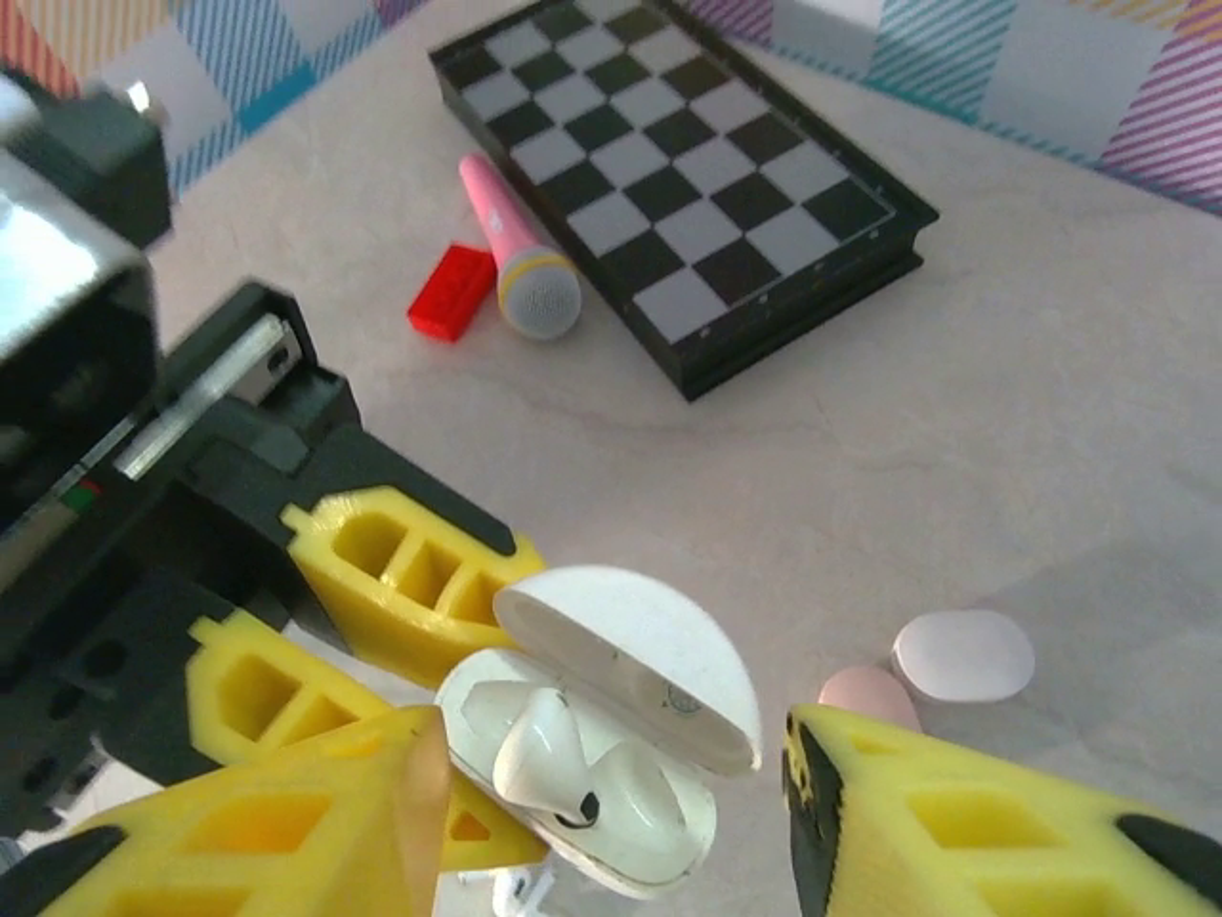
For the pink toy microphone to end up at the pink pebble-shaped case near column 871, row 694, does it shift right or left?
Right.
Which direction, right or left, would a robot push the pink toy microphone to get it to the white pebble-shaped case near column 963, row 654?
Right.
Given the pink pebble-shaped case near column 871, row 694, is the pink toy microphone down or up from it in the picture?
Up.
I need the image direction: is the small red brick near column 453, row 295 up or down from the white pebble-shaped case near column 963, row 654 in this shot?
Up.
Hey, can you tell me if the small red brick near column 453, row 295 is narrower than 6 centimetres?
Yes.
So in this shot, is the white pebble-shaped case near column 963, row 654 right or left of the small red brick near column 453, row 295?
Right.
